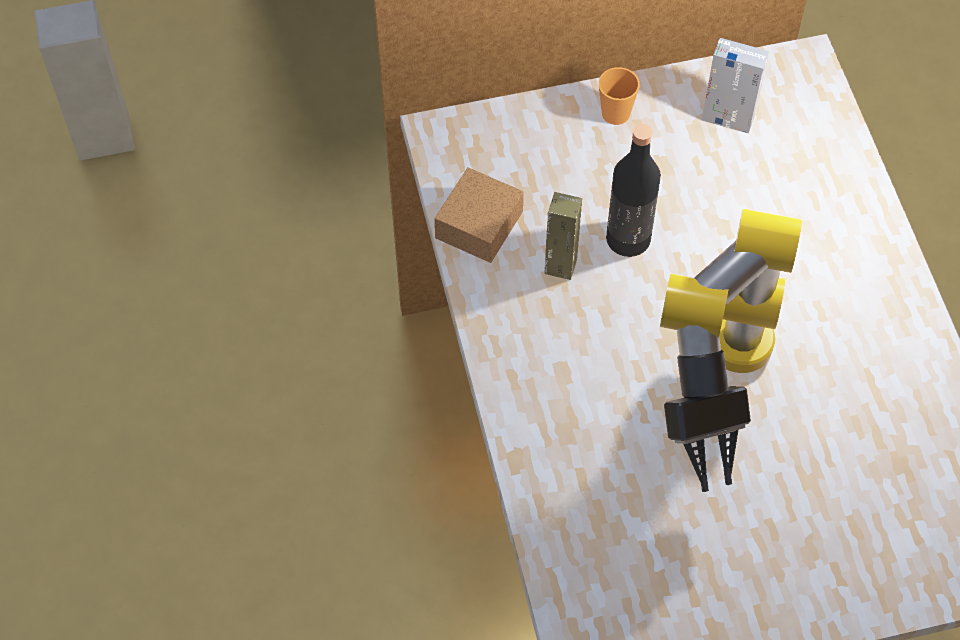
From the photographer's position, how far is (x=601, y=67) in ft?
10.56

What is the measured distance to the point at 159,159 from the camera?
4.06 meters

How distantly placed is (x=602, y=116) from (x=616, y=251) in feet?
0.94

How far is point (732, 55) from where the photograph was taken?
2831 millimetres

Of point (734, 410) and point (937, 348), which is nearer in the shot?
point (734, 410)

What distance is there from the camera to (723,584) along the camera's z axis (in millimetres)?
2557

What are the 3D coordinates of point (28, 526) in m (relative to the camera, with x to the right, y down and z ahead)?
(-0.953, 0.436, 3.582)

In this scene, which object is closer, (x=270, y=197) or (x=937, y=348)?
(x=937, y=348)

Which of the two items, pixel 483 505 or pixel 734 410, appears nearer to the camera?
pixel 734 410

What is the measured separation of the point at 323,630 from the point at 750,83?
1.43 metres

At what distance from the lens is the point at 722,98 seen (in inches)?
114.93

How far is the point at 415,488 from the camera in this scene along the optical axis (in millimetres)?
3623

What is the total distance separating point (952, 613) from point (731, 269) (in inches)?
24.22

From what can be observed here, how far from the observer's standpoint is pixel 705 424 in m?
2.50

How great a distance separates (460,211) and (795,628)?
0.86 metres

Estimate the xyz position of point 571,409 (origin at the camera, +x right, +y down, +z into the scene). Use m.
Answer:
(0.146, 0.143, 2.706)

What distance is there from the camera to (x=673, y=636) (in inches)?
99.06

